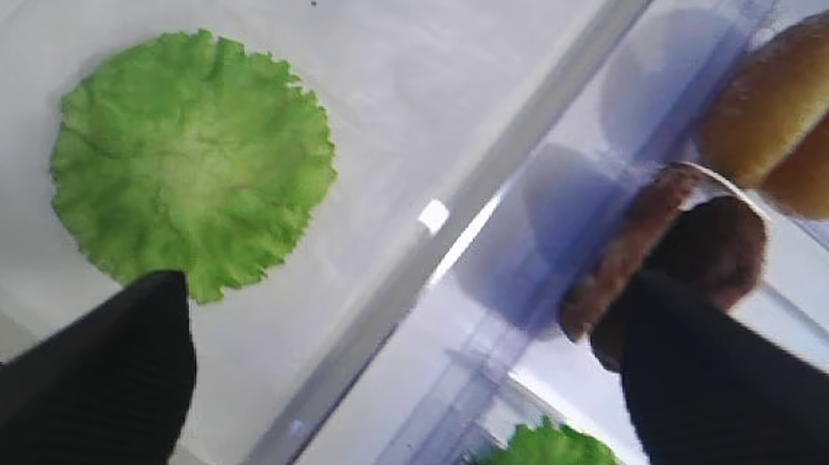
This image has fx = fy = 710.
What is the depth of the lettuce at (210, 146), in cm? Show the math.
Physical span ≈ 11.4 cm
Edge pixels: (84, 254), (293, 76)
Apparent span = √((293 - 84)² + (254 - 76)²) = 275 px
Distance = focal length · physical span / apparent span = 710 · 11.4 / 275 = 29.4 cm
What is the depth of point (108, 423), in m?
0.09
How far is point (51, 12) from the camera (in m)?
0.32
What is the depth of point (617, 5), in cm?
36.0
